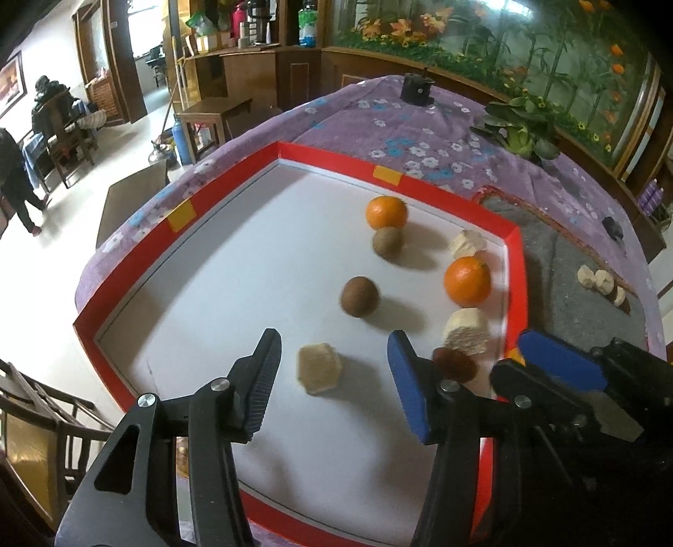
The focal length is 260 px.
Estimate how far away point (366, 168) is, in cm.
22.9
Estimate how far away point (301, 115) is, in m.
0.33
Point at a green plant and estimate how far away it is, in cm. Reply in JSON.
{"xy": [526, 124], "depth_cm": 30.0}
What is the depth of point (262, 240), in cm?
19.0
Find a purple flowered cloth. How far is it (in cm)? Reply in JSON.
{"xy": [363, 120], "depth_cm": 35.0}
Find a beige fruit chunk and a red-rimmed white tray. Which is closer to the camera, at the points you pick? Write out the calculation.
Beige fruit chunk: at (319, 363), depth ≈ 12.2 cm
Red-rimmed white tray: at (265, 248), depth ≈ 18.5 cm
Depths: 12.2 < 18.5
Closer to the camera: beige fruit chunk
